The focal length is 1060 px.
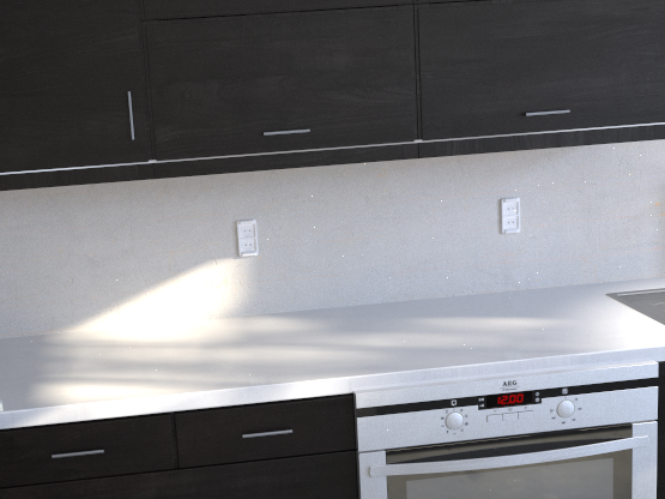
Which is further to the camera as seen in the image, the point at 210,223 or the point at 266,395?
the point at 210,223

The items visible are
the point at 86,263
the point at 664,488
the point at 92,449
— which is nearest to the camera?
the point at 92,449

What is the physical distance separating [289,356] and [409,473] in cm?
43

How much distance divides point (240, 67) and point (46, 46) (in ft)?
1.64

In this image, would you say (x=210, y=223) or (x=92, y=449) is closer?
(x=92, y=449)

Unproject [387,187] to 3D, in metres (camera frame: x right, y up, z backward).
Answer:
(0.17, 0.19, -3.26)

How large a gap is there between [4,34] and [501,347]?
151 cm

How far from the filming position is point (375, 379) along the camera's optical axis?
2646 millimetres

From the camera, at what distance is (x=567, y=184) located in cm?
336

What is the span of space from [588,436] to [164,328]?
124 centimetres

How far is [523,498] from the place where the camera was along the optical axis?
276 cm

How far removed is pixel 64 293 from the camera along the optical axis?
313 centimetres

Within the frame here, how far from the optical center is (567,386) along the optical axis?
8.94 ft

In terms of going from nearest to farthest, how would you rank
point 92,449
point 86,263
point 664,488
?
1. point 92,449
2. point 664,488
3. point 86,263

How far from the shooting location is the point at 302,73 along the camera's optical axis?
2809 millimetres

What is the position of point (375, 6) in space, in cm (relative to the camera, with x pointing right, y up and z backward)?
(11, 65, -286)

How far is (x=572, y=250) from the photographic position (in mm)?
3408

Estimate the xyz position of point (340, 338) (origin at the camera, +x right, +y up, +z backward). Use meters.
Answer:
(0.02, -0.25, -2.96)

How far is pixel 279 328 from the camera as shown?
3.09 m

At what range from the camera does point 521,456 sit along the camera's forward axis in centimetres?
270

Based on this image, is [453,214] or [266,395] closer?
[266,395]

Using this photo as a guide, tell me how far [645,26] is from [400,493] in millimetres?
1424

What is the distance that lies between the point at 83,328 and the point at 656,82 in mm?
1790
